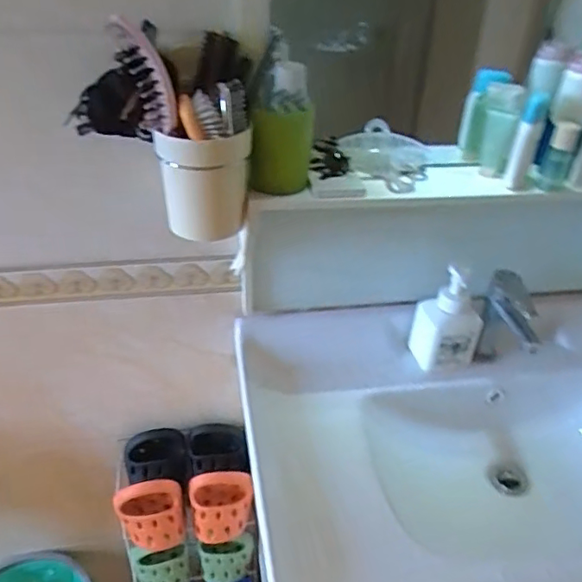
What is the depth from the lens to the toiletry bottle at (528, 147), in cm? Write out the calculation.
Opposite edges: (542, 92), (509, 189)
Physical size parallel to the image plane ≈ 13.5 cm
Apparent size = √((542 - 509)² + (189 - 92)²) = 102 px
Focal length ≈ 560 px
Depth = focal length × physical size / apparent size = 560 × 13.5 / 102 = 74.1 cm
